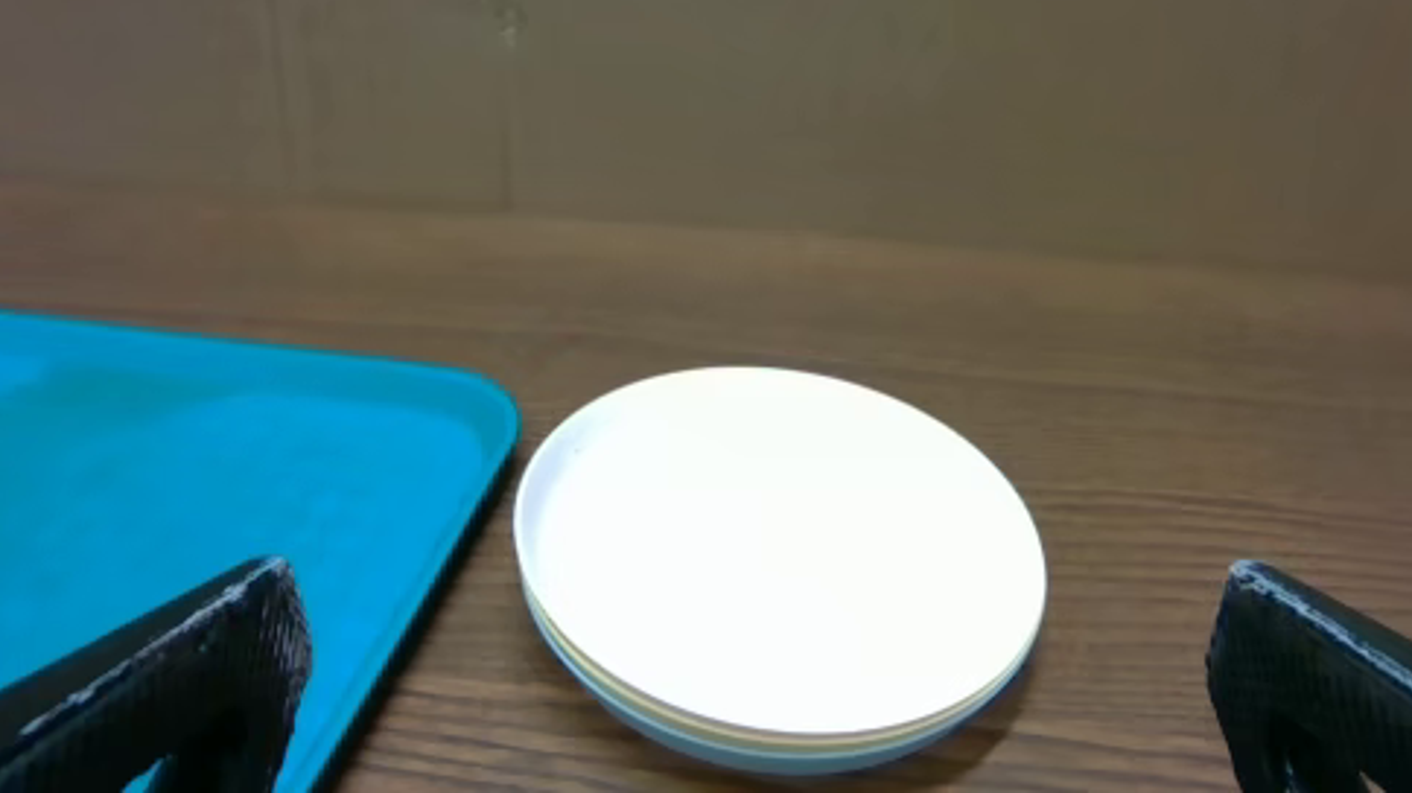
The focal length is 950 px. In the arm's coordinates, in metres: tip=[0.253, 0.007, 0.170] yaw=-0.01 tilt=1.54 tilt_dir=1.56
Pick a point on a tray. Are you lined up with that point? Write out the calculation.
Tray: pixel (7, 415)
Going straight down, the gripper lands: below the picture
Offset right in the picture ~ -0.310 m
Offset up in the picture ~ 0.258 m
Picture right, in the arm's axes = (cos(yaw), sin(yaw)) = (cos(-0.01), sin(-0.01)) = (1.000, -0.010)
Picture up, in the arm's axes = (-sin(yaw), cos(yaw)) = (0.010, 1.000)
Move = offset right * picture right + offset up * picture up = -0.310 * (1.000, -0.010) + 0.258 * (0.010, 1.000) = (-0.307, 0.261) m
New position = tip + move = (0.253, 0.007) + (-0.307, 0.261) = (-0.054, 0.268) m
Length of the move = sqrt((-0.307)**2 + 0.261**2) = 0.403 m
Lined up (within 0.02 m)? 0.403 >= 0.02, so no
